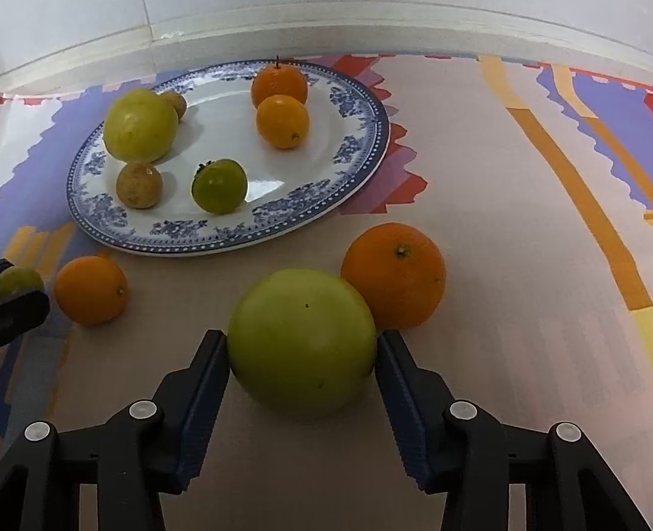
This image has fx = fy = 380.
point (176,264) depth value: 17.3 cm
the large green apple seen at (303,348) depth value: 9.9 cm
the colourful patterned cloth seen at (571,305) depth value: 15.4 cm
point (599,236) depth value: 17.9 cm
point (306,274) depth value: 11.3 cm
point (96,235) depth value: 17.0 cm
